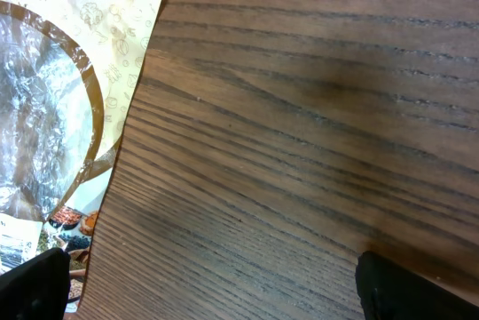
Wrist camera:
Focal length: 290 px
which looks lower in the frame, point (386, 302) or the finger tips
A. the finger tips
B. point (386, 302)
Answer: B.
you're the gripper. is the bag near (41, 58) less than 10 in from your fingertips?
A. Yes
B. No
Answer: A.
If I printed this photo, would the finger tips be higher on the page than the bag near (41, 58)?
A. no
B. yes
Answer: A.
